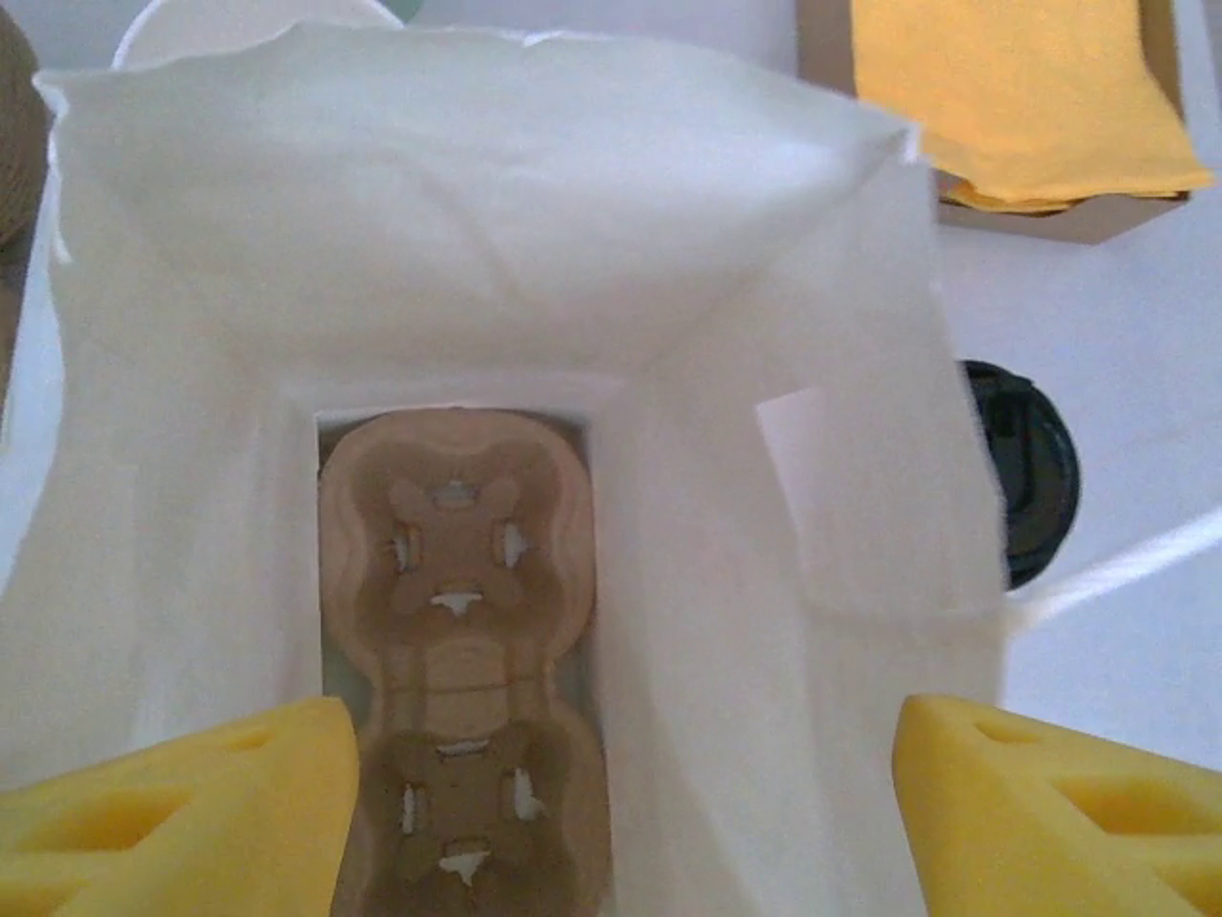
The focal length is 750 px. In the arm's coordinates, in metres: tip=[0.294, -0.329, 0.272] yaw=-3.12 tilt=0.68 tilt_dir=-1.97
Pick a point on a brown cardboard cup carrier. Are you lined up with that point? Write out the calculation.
Brown cardboard cup carrier: pixel (461, 631)
Going straight down, the gripper lands at: (458, 632)
Error right in the image ≈ 0.002 m
Error up in the image ≈ 0.000 m
Image right, in the arm's axes = (cos(yaw), sin(yaw)) = (cos(-3.12), sin(-3.12)) = (-1.000, -0.022)
Image up, in the arm's axes = (-sin(yaw), cos(yaw)) = (0.022, -1.000)
Move = error right × image right + error up × image up = 0.002 × (-1.000, -0.022) + 0.000 × (0.022, -1.000) = (-0.002, 0.000) m
Goal = tip + move = (0.294, -0.329) + (-0.002, 0.000) = (0.292, -0.329) m
Distance to move = √((-0.002)² + 0.000²) = 0.002 m
Lined up (within 0.02 m)? 0.002 < 0.02, so yes
